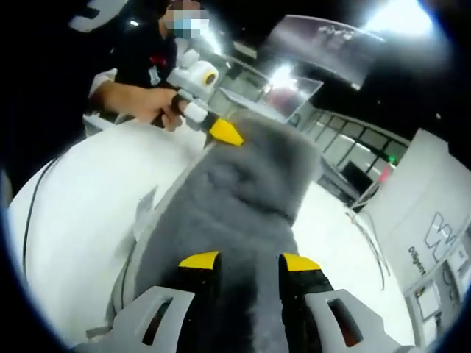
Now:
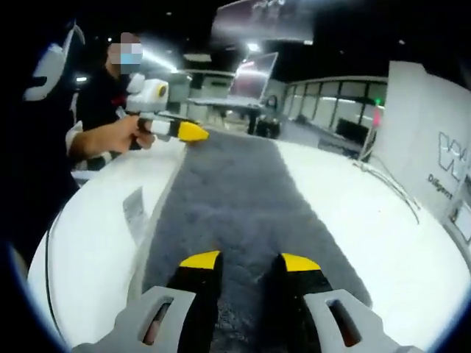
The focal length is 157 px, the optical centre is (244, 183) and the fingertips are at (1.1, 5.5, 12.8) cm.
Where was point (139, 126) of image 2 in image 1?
[172, 103]
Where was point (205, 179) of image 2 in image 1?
[216, 187]
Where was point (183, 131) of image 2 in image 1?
[217, 127]
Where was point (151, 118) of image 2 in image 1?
[188, 98]
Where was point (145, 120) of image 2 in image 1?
[181, 99]
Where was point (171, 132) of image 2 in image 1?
[204, 123]
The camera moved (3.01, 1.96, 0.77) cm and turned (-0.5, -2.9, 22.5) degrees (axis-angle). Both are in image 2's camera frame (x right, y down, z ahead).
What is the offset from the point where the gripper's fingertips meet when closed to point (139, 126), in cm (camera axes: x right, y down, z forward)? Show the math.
Match in image 1: (172, 103)
Lens distortion: too large to triangulate
Depth by eye ≈ 21.9 cm
Right of the camera ≈ -18.7 cm
Down from the camera ≈ -10.1 cm
From the fingertips = (right, down, depth) - fingertips = (-18.7, -10.1, 21.9) - (1.1, 5.5, 12.8) = (-19.8, -15.6, 9.1) cm
Is that point where the fingertips would close? no
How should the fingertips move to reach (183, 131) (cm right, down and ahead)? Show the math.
Match in image 1: (217, 127)
Lens distortion: too large to triangulate
Depth by eye ≈ 23.0 cm
Right of the camera ≈ -9.9 cm
Down from the camera ≈ -8.5 cm
From the fingertips = (right, down, depth) - fingertips = (-9.9, -8.5, 23.0) - (1.1, 5.5, 12.8) = (-11.0, -14.0, 10.2) cm
Is that point where the fingertips would close? no
